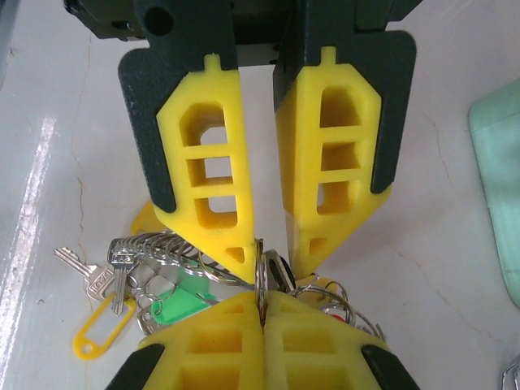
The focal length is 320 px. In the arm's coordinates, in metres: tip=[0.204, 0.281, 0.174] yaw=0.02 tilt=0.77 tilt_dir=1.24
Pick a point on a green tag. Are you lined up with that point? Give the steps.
Green tag: at (183, 305)
Going straight down, the gripper lands at: (196, 289)
Offset right in the image ≈ -0.008 m
Offset up in the image ≈ -0.011 m
Image right, in the arm's axes = (cos(yaw), sin(yaw)) = (cos(0.02), sin(0.02)) = (1.000, 0.020)
Image up, in the arm's axes = (-sin(yaw), cos(yaw)) = (-0.020, 1.000)
Move = offset right * image right + offset up * image up = -0.008 * (1.000, 0.020) + (-0.011) * (-0.020, 1.000) = (-0.008, -0.011) m
New position = tip + move = (0.204, 0.281) + (-0.008, -0.011) = (0.196, 0.270) m
Length of the move = sqrt((-0.008)^2 + (-0.011)^2) = 0.014 m
Lined up (within 0.02 m)? 0.014 < 0.02, so yes
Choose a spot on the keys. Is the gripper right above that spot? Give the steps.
Keys: at (110, 275)
Going straight down, the gripper lands at: (196, 289)
Offset right in the image ≈ -0.061 m
Offset up in the image ≈ 0.009 m
Image right, in the arm's axes = (cos(yaw), sin(yaw)) = (cos(0.02), sin(0.02)) = (1.000, 0.020)
Image up, in the arm's axes = (-sin(yaw), cos(yaw)) = (-0.020, 1.000)
Move = offset right * image right + offset up * image up = -0.061 * (1.000, 0.020) + 0.009 * (-0.020, 1.000) = (-0.061, 0.008) m
New position = tip + move = (0.204, 0.281) + (-0.061, 0.008) = (0.143, 0.289) m
Length of the move = sqrt((-0.061)^2 + 0.008^2) = 0.062 m
Lined up (within 0.02 m)? 0.062 >= 0.02, so no
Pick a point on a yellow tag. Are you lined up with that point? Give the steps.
Yellow tag: at (101, 333)
Going straight down, the gripper lands at: (196, 289)
Offset right in the image ≈ -0.062 m
Offset up in the image ≈ -0.030 m
Image right, in the arm's axes = (cos(yaw), sin(yaw)) = (cos(0.02), sin(0.02)) = (1.000, 0.020)
Image up, in the arm's axes = (-sin(yaw), cos(yaw)) = (-0.020, 1.000)
Move = offset right * image right + offset up * image up = -0.062 * (1.000, 0.020) + (-0.030) * (-0.020, 1.000) = (-0.061, -0.031) m
New position = tip + move = (0.204, 0.281) + (-0.061, -0.031) = (0.143, 0.250) m
Length of the move = sqrt((-0.061)^2 + (-0.031)^2) = 0.068 m
Lined up (within 0.02 m)? 0.068 >= 0.02, so no
